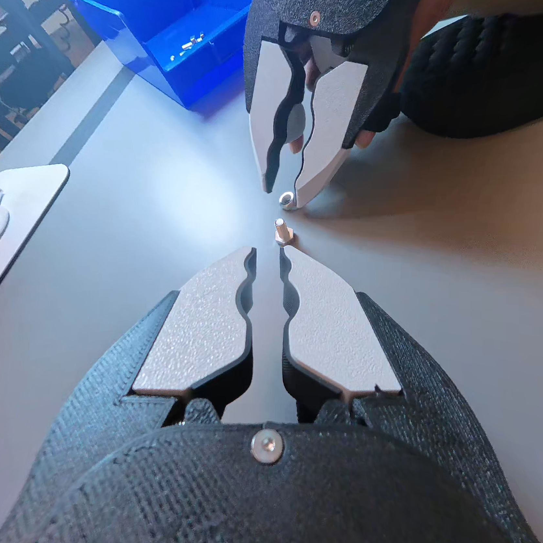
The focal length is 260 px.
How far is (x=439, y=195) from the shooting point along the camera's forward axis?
0.615 ft

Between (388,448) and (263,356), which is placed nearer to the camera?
(388,448)

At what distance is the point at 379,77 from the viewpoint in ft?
0.44

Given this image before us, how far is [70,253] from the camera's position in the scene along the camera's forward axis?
0.26 m

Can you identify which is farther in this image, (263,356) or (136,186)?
(136,186)

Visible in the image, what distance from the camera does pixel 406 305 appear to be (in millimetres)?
162

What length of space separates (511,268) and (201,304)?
17.8 cm

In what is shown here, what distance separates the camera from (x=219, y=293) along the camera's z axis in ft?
0.31

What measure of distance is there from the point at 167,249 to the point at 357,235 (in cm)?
16.1

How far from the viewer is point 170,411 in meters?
0.06

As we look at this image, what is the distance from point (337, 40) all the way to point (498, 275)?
160 millimetres

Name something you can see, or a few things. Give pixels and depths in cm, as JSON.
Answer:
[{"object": "small silver bolt", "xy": [282, 232], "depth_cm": 19.4}, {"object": "blue plastic bin", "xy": [146, 6], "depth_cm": 42.7}, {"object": "silver nut", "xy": [286, 199], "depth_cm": 21.8}, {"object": "grey table", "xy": [126, 292], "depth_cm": 22.3}]

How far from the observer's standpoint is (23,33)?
147.7 centimetres

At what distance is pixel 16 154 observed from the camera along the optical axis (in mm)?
400

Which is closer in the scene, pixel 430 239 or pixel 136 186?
pixel 430 239

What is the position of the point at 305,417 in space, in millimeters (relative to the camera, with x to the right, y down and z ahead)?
(19, 82, 150)

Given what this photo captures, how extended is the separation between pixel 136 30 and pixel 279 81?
18.51 inches

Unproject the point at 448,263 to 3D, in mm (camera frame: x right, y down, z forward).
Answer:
(111, -6, 166)
